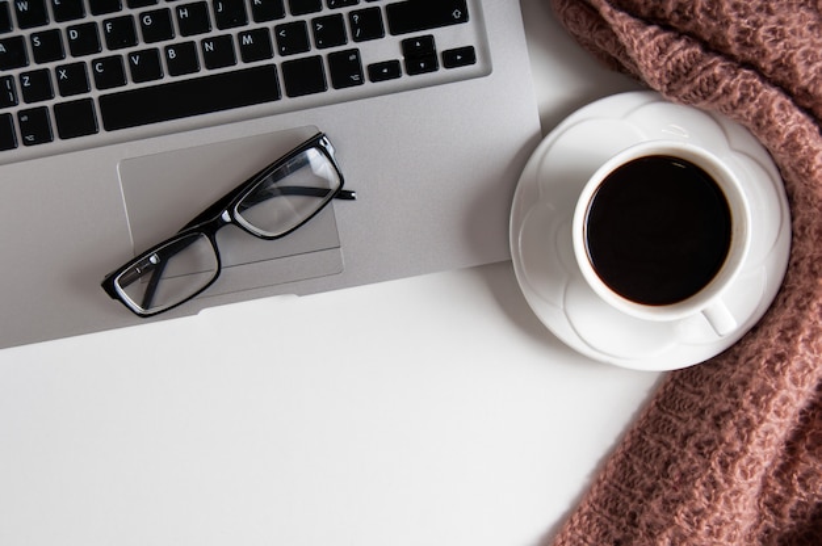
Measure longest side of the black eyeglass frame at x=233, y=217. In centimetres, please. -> 13.1 centimetres
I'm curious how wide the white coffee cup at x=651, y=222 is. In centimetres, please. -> 8.7 centimetres
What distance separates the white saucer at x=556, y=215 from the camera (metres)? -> 0.622 metres
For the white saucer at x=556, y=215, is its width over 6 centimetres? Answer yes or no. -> Yes
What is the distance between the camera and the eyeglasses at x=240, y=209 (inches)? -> 24.8 inches
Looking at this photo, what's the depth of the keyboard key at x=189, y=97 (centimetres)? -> 62.5 centimetres
